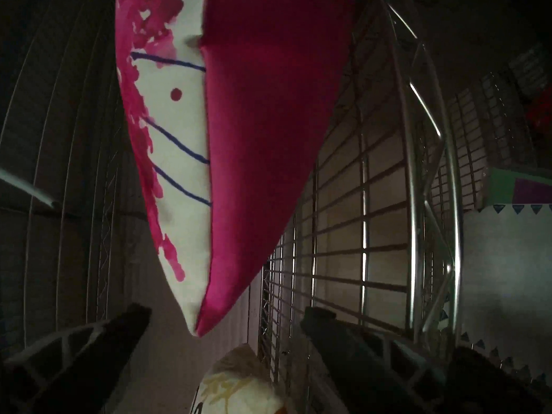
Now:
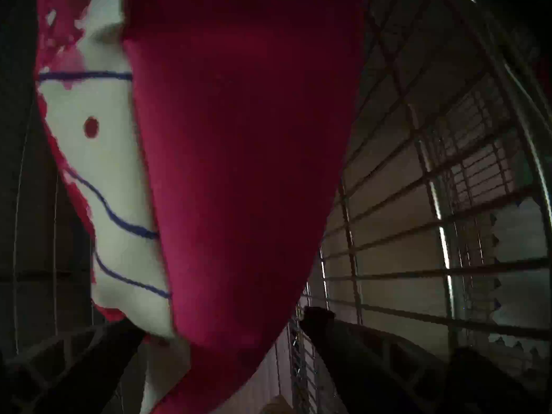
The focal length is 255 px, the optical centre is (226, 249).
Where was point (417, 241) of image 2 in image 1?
[388, 235]
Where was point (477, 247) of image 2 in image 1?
[440, 249]
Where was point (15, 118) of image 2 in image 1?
[47, 68]
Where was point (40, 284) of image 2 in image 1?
[50, 220]
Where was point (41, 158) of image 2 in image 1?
[64, 108]
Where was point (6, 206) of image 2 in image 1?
[31, 145]
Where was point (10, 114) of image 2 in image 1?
[43, 64]
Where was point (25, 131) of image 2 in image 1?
[54, 81]
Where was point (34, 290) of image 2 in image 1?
[45, 224]
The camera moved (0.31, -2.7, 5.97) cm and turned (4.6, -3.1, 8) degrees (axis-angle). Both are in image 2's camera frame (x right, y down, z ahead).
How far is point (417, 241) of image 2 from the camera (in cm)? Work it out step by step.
Same point in image 1: (388, 235)
Lens distortion: too large to triangulate
Depth ≈ 53.5 cm
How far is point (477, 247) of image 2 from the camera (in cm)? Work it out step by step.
Same point in image 1: (440, 249)
Lens distortion: too large to triangulate
Depth ≈ 41.9 cm
